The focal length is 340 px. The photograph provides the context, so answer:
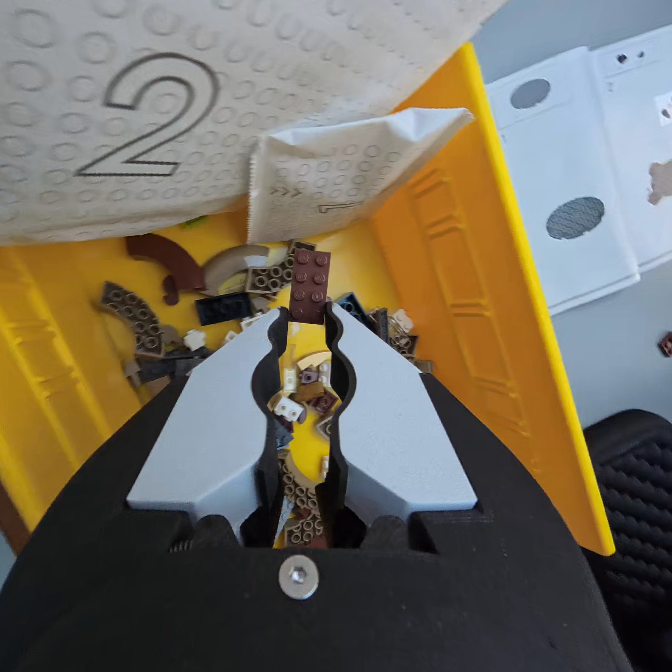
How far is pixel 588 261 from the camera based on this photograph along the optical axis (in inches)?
11.07

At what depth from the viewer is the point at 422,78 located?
13.6 centimetres

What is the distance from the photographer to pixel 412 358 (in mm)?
245

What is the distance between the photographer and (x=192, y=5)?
0.06 meters

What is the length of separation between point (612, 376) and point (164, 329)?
356mm

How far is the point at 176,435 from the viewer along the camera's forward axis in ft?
0.24

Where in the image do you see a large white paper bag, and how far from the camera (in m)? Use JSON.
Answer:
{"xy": [87, 78], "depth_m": 0.062}

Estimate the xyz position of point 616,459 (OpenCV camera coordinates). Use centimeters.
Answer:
(22.3, 9.9, 29.3)

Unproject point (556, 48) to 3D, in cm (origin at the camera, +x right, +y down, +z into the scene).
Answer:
(16.0, -21.2, 26.9)

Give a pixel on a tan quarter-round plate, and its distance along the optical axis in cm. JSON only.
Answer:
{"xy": [133, 316], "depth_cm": 19.3}

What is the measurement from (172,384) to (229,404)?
19 millimetres

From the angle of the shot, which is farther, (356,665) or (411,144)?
(411,144)

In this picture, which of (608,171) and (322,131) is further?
(608,171)

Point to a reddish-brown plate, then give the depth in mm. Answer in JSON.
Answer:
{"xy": [309, 286], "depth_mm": 149}

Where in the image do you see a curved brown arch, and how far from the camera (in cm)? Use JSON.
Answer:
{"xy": [166, 261], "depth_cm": 19.0}

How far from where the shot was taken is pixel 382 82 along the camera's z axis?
12.1cm

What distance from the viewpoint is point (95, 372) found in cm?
16.6

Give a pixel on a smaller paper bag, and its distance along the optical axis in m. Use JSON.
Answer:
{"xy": [338, 179], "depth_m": 0.151}

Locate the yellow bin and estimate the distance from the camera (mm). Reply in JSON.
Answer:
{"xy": [492, 267], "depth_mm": 168}

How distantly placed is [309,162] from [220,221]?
97 mm

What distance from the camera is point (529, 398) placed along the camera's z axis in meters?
0.18

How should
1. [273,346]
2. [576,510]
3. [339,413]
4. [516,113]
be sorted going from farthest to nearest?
[516,113] > [576,510] > [273,346] > [339,413]

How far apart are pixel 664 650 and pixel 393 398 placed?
1.256ft
